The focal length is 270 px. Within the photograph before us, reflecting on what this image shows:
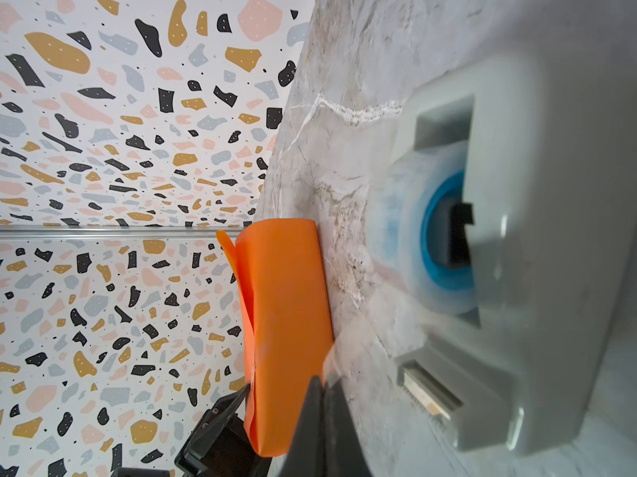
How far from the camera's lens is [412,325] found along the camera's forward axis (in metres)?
0.163

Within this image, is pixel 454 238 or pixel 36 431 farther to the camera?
pixel 36 431

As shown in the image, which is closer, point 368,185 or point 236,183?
point 368,185

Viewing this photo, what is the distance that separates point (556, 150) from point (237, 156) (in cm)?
65.8

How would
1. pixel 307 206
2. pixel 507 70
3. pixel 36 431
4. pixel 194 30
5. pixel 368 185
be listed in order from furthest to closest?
pixel 36 431 → pixel 194 30 → pixel 307 206 → pixel 368 185 → pixel 507 70

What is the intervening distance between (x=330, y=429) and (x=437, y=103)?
0.301 feet

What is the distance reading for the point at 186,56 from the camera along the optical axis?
423mm

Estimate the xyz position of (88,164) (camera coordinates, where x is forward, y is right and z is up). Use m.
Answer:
(0.607, -0.514, 0.154)

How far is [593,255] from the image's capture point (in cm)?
6.9

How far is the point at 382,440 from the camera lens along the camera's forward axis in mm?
194

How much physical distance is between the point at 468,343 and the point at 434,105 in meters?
0.074

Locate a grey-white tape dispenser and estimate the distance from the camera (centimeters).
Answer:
(548, 247), 6.4 centimeters

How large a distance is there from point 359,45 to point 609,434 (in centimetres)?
25.9

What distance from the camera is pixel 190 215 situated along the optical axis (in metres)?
0.866

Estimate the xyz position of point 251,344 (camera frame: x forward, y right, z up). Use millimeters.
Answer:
(264, -66, -96)

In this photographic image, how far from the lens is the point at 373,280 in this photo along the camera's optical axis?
0.204 meters

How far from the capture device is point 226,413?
304 millimetres

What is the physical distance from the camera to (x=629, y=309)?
0.074 meters
